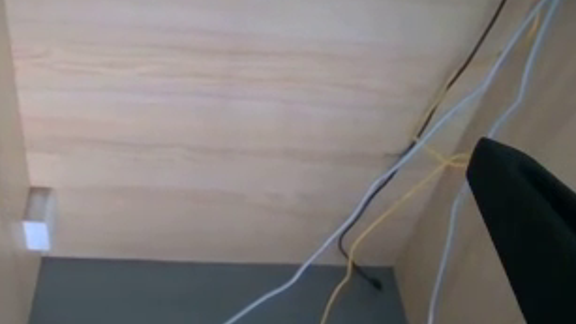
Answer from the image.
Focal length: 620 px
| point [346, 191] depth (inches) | 45.9 |
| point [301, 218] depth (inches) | 47.2 |
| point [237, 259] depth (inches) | 49.5 |
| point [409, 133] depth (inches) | 42.9 |
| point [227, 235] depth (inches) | 47.3 |
